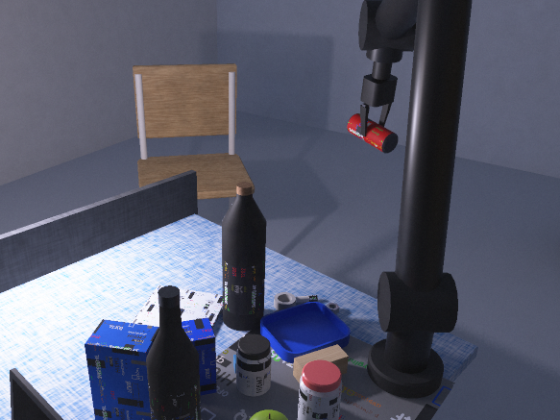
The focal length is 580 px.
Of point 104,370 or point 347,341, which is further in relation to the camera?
point 347,341

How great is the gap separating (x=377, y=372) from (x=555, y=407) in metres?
1.139

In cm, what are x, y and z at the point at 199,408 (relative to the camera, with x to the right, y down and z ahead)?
(-12.2, 30.2, 87.2)

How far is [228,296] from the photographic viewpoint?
1.176m

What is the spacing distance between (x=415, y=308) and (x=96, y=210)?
828mm

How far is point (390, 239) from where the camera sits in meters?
2.870

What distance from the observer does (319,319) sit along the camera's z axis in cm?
124.1

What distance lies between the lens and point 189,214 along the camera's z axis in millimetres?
1674

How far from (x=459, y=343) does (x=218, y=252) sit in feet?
2.061

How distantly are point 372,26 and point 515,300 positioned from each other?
1.612 metres

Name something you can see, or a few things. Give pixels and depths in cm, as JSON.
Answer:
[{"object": "can", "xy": [374, 134], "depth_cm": 140.7}, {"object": "tray", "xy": [304, 330], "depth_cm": 120.6}, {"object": "jar", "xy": [319, 407], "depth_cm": 87.1}]

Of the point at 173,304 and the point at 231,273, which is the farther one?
the point at 231,273

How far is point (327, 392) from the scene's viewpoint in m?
0.866

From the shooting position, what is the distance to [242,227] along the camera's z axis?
3.609ft

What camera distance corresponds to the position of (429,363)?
107.8 centimetres

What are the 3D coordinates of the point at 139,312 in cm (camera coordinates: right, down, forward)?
(-29.9, 21.9, 122.5)

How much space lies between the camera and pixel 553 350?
7.019 ft

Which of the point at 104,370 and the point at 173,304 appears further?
the point at 104,370
